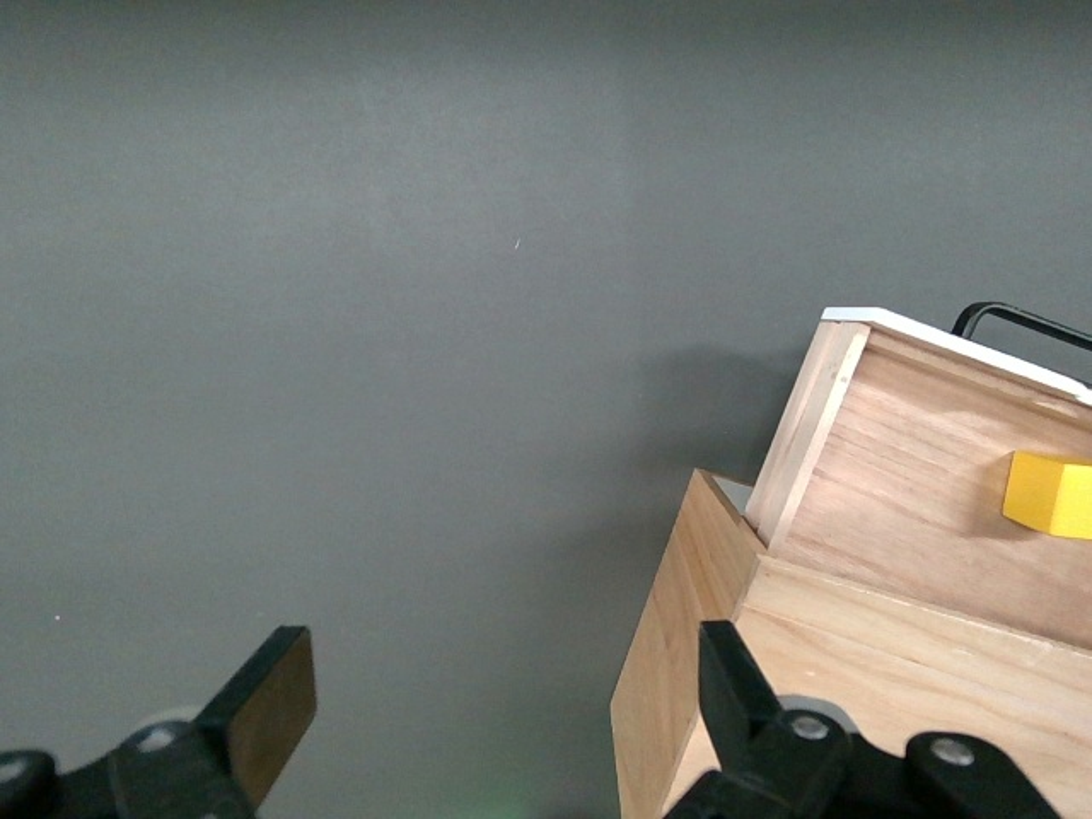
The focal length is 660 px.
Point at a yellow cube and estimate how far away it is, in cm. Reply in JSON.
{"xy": [1048, 493], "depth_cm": 44.3}
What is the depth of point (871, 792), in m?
0.099
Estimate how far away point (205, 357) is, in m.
0.597
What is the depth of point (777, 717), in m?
0.113
